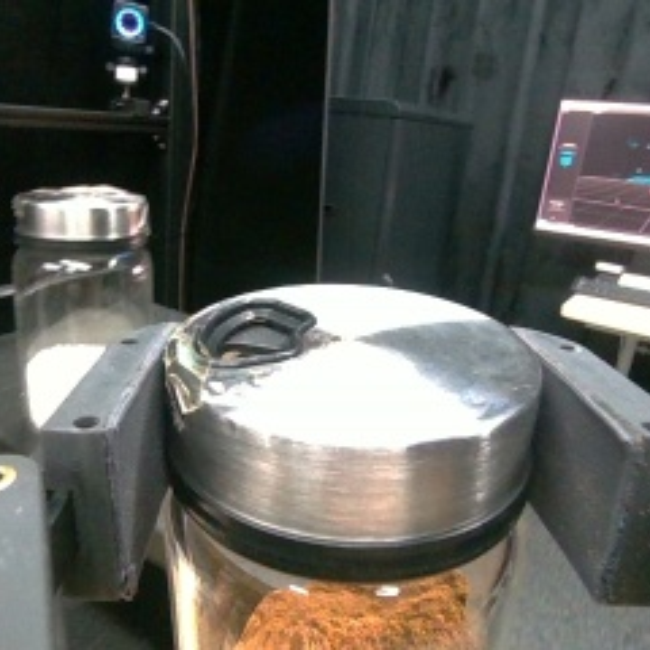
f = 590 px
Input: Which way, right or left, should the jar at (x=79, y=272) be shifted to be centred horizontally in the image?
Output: Right.
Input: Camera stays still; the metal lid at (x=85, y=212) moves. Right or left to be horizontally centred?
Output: Right.
